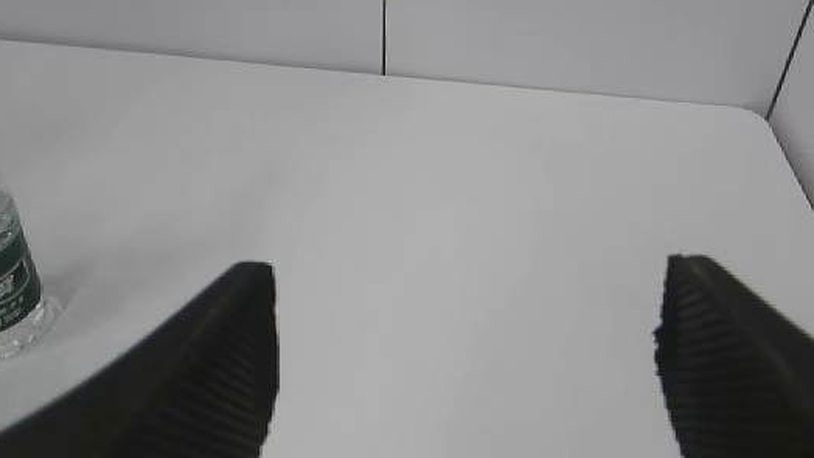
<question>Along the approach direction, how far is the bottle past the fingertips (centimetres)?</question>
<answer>That'd be 26.7 centimeters.</answer>
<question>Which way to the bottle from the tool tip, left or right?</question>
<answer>Left, as far as I can tell.</answer>
